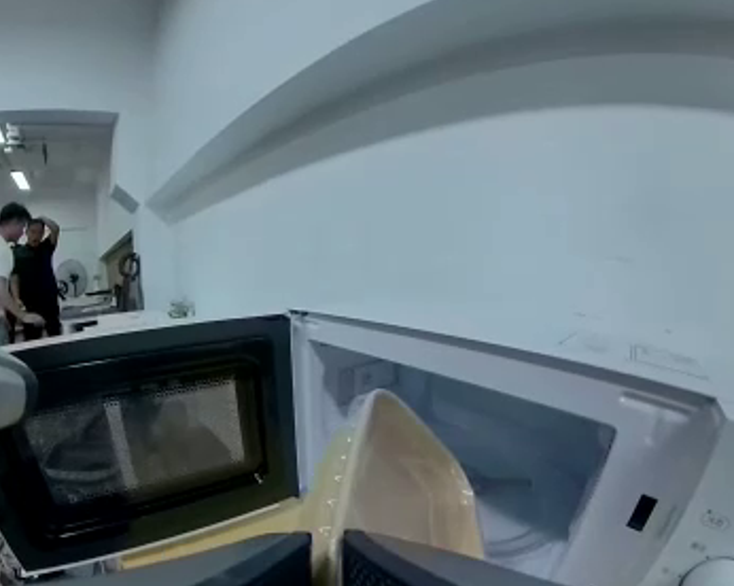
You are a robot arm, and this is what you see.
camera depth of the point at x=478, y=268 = 24.2in
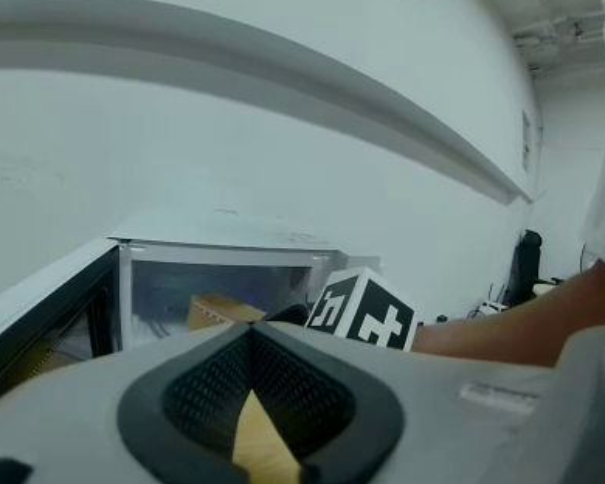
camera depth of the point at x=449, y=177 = 51.2in
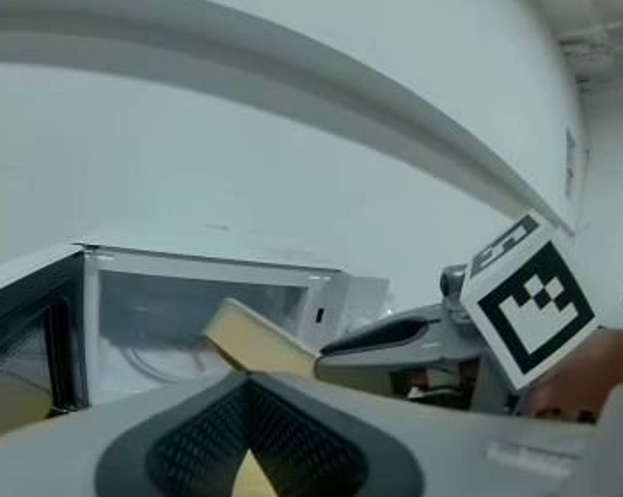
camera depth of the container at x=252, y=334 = 9.7in
